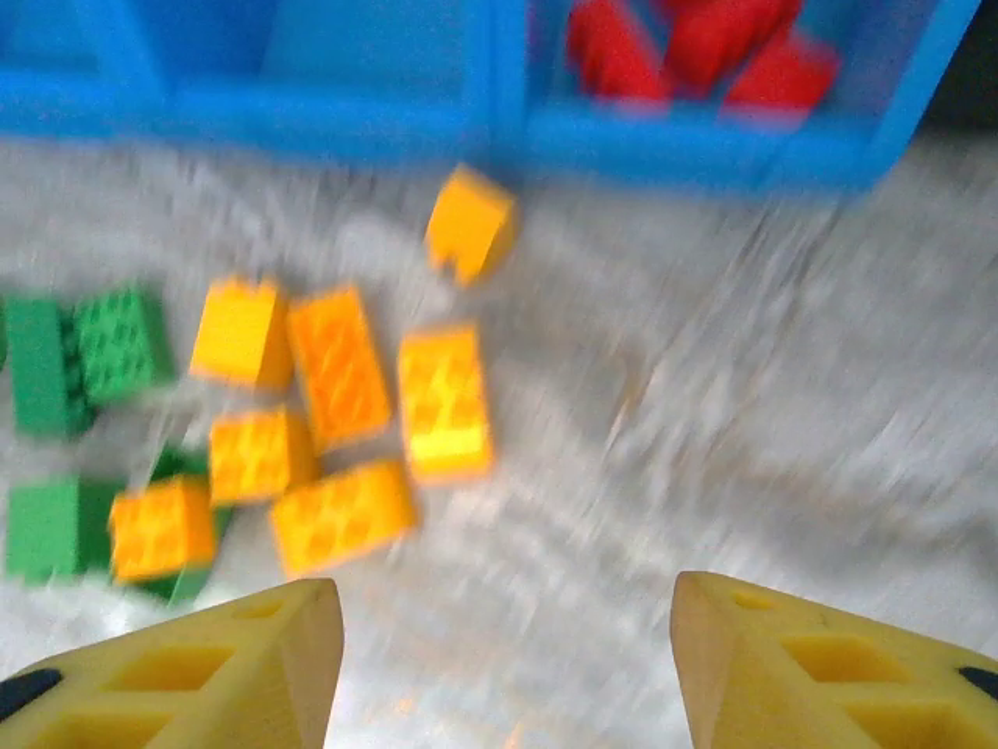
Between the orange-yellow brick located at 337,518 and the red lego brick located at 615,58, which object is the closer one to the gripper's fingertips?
The orange-yellow brick

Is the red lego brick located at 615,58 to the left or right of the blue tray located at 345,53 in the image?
Right

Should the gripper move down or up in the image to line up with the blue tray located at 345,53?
Up

